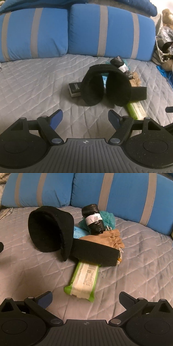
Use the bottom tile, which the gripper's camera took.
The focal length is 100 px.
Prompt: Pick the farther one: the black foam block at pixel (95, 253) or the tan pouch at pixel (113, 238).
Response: The tan pouch

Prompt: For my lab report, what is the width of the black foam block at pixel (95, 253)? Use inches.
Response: 1.8 inches

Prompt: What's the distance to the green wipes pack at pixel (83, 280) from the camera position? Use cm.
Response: 20.3 centimeters

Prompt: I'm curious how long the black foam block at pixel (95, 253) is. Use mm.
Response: 106 millimeters

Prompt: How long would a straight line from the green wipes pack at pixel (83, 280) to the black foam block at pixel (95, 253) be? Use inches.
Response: 2.4 inches

